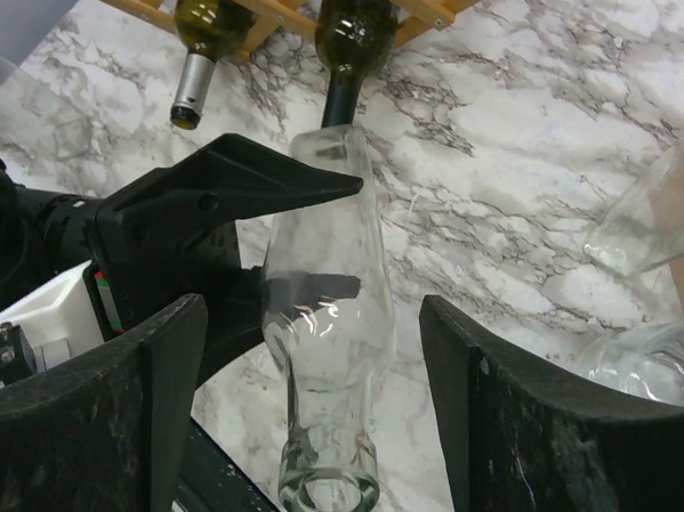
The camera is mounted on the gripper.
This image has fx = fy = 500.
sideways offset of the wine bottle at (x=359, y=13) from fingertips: 1.2 inches to the right
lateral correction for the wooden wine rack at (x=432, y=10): Right
